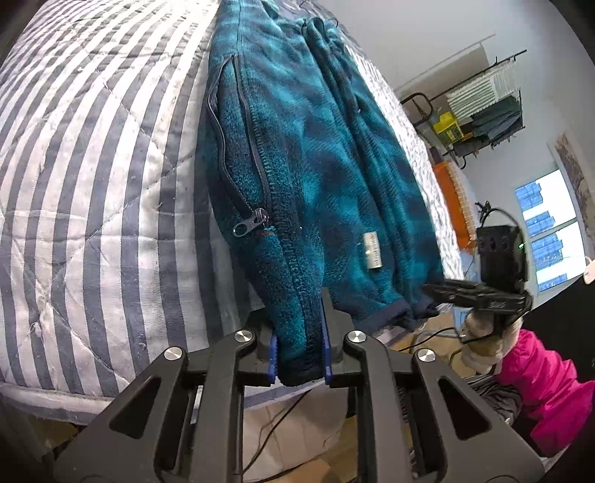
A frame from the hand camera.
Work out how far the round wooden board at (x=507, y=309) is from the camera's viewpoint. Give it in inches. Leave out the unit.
Not in frame.
Find the depth of the spot at (x=235, y=364). Give it in inches. Leave out the unit.
2.5
Can you see the fleece? Reply YES or NO.
YES.
Tell me the distance from the viewpoint to the spot at (x=214, y=334). Give it in inches. Leave out the unit.
4.3
